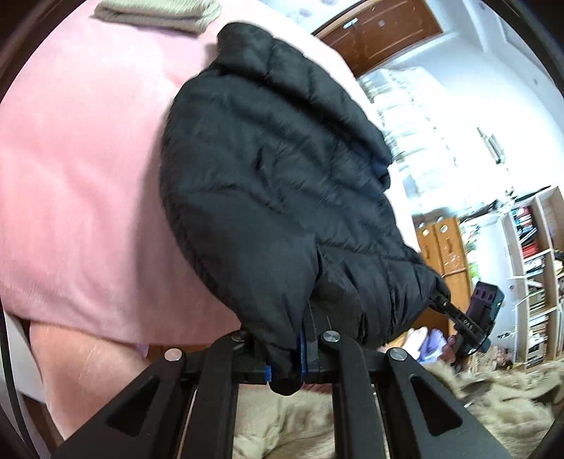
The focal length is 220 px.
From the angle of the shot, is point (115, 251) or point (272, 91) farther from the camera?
point (272, 91)

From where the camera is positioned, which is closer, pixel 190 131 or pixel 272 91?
pixel 190 131

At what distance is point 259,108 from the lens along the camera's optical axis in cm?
21.1

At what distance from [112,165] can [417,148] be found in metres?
1.622

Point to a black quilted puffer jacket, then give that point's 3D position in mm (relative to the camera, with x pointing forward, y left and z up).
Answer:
[275,176], at (209, 6, 63)

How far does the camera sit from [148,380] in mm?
51

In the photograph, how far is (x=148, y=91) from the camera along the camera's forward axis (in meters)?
0.165

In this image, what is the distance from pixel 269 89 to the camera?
9.67 inches

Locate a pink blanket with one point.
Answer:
(77, 169)

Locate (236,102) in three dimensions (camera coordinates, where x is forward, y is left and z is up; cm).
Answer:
(19.6, 4.8, 14.7)

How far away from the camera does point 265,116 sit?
214 mm

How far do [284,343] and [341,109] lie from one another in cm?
35.2

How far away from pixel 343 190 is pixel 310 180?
85 millimetres

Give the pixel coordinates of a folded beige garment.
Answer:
[154, 13]

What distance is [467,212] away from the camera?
963 millimetres

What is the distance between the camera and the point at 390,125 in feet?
4.454

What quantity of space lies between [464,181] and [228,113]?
1480mm

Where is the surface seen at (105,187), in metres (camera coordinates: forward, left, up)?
(0.130, 0.141, 0.043)

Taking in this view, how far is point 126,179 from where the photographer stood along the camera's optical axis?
0.145 meters

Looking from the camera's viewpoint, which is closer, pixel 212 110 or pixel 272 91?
pixel 212 110
